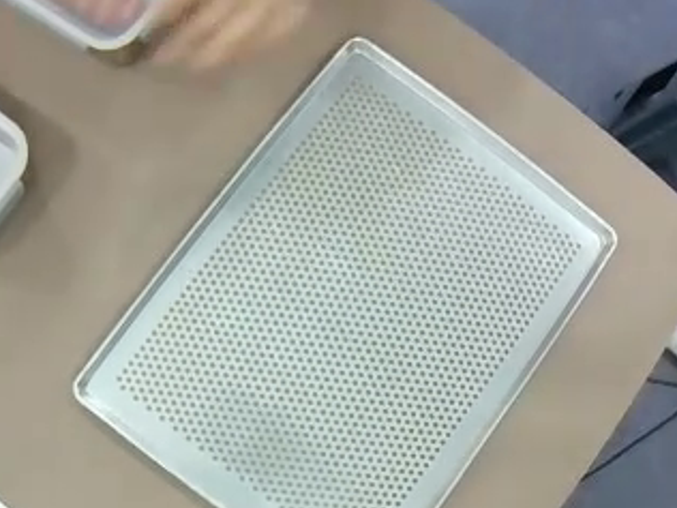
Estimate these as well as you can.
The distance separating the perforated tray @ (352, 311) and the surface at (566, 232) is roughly 21.2 cm.
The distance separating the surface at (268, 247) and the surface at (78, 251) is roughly 16.5 cm.
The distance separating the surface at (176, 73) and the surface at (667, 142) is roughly 96.6 cm.
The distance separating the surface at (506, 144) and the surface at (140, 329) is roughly 36.1 cm.
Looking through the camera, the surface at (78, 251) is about 64.1 cm away.
